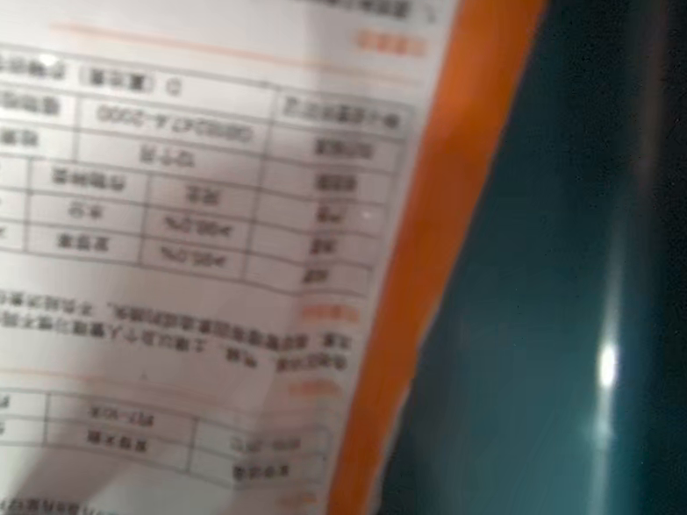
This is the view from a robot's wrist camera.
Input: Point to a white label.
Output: [76, 161]
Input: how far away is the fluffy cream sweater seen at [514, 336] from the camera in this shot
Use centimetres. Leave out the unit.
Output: fluffy cream sweater not visible
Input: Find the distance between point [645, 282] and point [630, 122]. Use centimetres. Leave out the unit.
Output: 2.3
